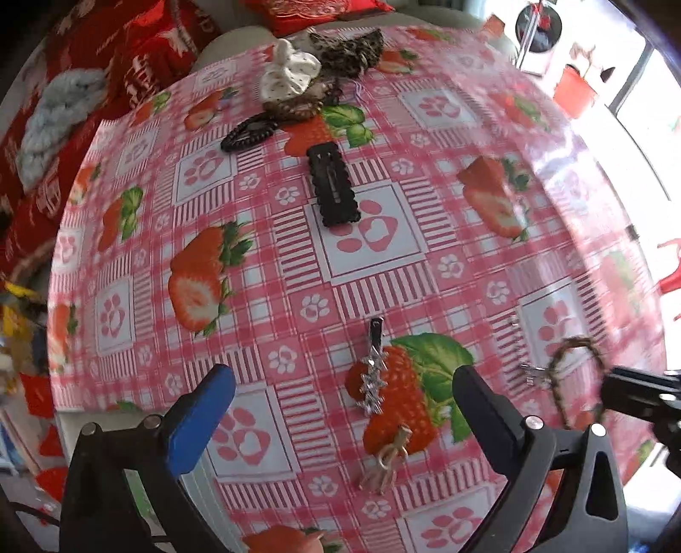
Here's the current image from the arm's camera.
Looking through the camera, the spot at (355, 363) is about 16.4 centimeters away.
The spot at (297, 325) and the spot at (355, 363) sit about 4.5 centimeters from each other.
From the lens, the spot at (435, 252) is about 17.9 centimeters away.
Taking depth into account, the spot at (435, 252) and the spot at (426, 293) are 3.2 centimeters apart.
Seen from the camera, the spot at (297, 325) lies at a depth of 17.3 centimeters.
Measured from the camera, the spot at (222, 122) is 23.6 centimeters away.
